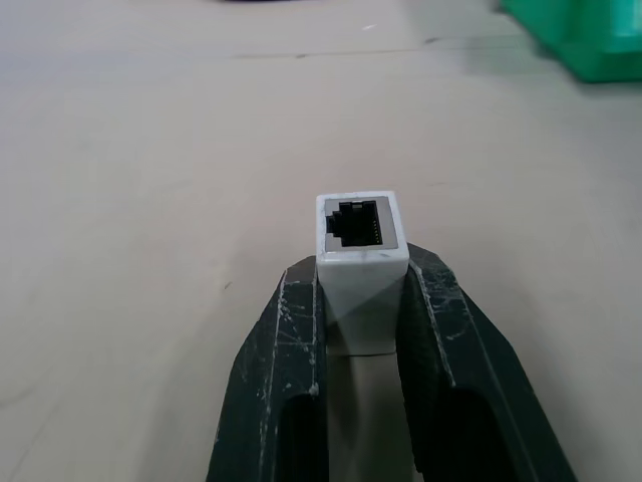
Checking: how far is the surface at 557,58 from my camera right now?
About 21.5 cm.
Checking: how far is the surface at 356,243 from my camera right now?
About 9.1 cm.
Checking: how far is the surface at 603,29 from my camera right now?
About 16.7 cm.
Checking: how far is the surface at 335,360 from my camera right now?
About 9.4 cm.
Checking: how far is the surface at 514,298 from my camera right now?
About 10.3 cm.
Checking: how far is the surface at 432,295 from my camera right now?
About 7.0 cm.
